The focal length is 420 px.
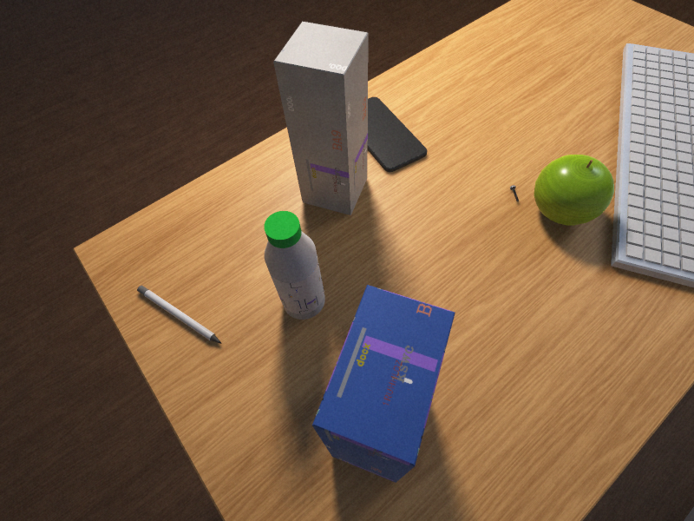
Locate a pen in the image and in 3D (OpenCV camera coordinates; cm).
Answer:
[178, 314], at (-18.8, 6.0, 46.2)

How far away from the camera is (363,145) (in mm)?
492

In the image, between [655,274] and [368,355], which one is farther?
[655,274]

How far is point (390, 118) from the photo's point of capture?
611 mm

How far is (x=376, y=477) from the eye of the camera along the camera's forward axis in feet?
1.248

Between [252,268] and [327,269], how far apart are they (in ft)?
0.298

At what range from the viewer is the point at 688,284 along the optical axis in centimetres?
46.1

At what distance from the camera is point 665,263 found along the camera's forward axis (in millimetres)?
462

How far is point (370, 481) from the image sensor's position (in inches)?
14.91

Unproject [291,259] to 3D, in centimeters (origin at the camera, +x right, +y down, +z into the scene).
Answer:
(-4.8, -0.1, 36.5)

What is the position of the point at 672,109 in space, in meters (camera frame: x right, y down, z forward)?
(0.459, -0.212, 0.585)

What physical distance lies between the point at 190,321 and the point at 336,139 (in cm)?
25.2

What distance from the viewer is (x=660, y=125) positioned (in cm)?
57.4

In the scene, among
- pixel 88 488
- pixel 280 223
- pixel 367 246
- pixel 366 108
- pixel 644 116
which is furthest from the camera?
pixel 88 488

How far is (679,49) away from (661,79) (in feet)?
0.410

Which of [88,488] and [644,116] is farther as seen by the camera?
[88,488]

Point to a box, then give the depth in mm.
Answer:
[384, 383], 254 mm

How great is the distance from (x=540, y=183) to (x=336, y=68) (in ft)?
0.909

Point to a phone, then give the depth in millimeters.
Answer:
(390, 138), 590 millimeters

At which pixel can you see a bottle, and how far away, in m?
(293, 266), 0.370 m

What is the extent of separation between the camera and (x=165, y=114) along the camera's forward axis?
166.6 cm
